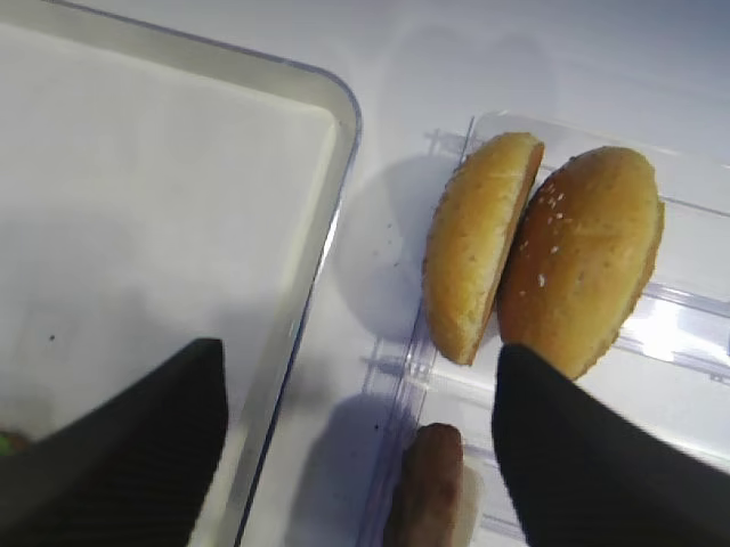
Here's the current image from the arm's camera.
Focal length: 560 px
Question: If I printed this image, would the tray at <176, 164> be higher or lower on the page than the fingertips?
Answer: higher

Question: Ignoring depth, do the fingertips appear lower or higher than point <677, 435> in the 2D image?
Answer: higher

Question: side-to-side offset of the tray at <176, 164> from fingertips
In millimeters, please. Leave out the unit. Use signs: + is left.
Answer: 101

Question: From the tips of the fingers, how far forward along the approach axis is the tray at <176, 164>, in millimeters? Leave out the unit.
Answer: 192

